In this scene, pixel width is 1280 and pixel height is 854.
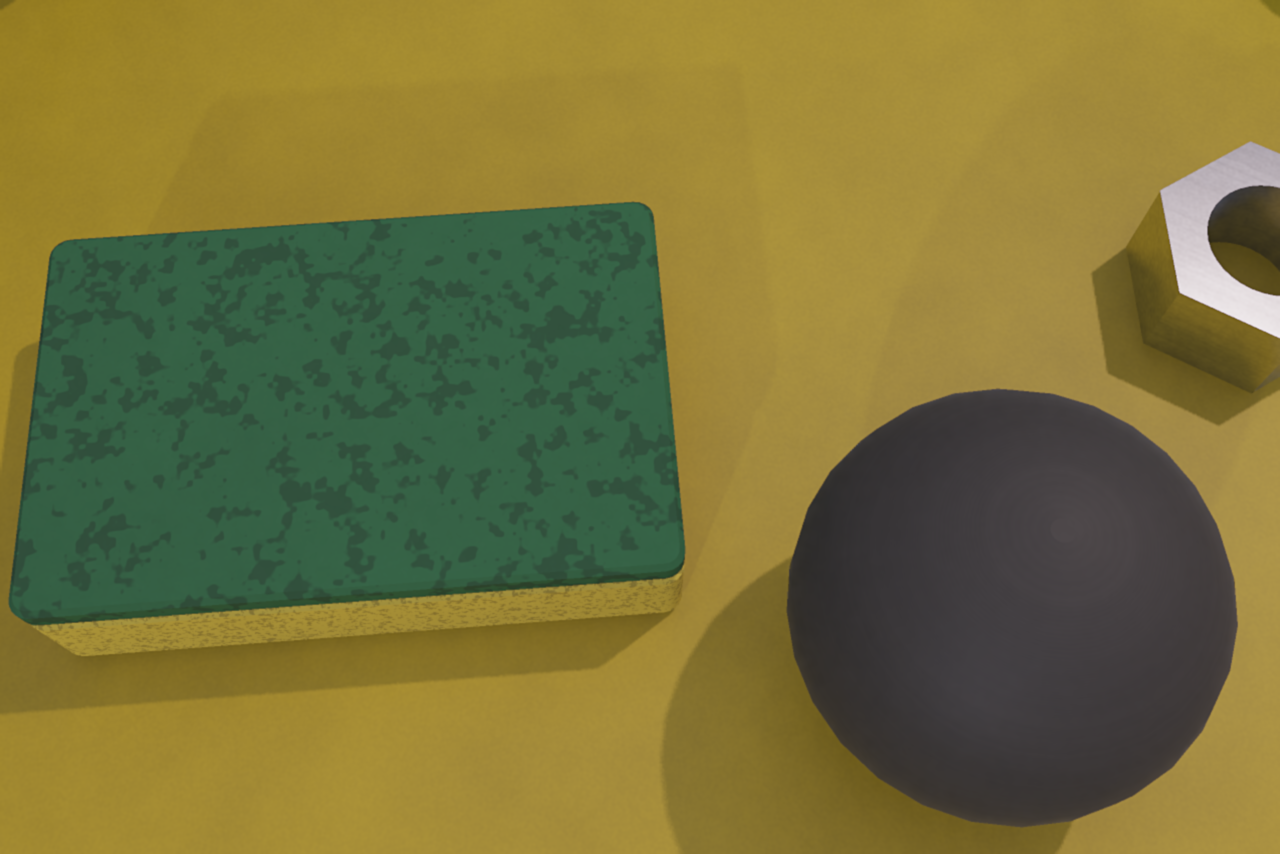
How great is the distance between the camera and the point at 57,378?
0.765ft

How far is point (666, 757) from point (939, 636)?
0.070 m

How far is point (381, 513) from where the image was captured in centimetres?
22.3

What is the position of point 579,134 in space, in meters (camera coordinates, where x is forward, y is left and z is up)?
(0.286, 0.013, 0.062)

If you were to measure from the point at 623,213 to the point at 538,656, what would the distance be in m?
0.082

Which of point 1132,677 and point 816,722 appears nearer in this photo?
point 1132,677

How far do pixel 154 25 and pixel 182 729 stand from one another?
0.158 metres

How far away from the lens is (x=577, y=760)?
23.3 cm

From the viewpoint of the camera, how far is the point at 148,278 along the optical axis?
0.791ft

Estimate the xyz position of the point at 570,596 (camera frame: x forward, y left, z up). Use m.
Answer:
(0.228, 0.012, -0.029)

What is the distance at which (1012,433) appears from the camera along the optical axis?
189 mm

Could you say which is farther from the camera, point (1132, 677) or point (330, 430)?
point (330, 430)

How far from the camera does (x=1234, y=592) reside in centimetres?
19.6

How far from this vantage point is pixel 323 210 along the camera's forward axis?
10.97 inches

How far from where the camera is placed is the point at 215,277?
241 mm

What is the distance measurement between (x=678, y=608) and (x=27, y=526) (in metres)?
0.112

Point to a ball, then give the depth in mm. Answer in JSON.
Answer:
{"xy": [1012, 607], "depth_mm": 177}
